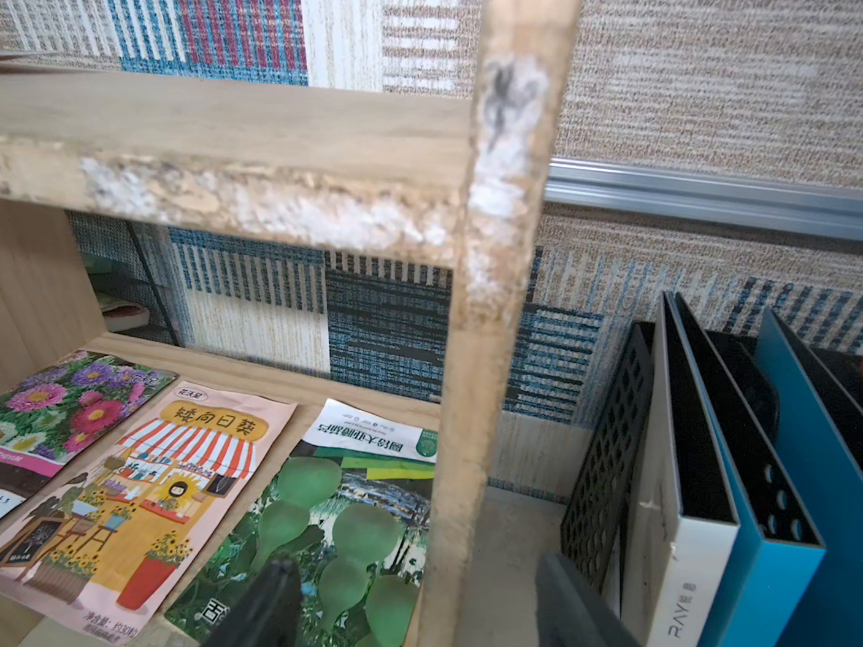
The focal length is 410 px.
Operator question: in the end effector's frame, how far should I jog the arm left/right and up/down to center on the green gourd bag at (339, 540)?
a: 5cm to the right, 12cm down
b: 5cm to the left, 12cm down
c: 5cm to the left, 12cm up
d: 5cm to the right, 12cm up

b

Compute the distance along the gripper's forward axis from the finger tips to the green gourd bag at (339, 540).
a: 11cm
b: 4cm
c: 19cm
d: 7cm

a

